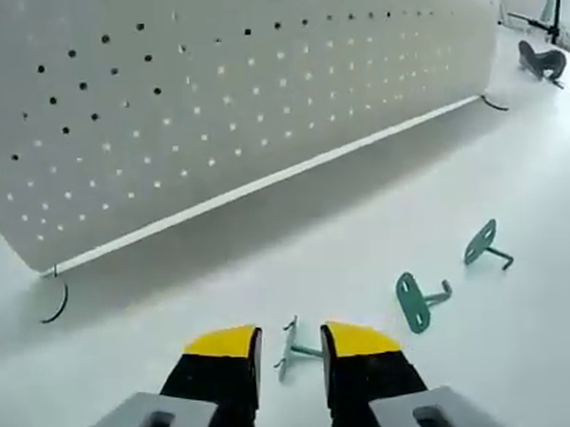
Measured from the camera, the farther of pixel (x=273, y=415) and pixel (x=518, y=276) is pixel (x=518, y=276).
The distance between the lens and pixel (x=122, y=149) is 0.203 m.
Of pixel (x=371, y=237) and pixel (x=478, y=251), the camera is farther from pixel (x=371, y=237).
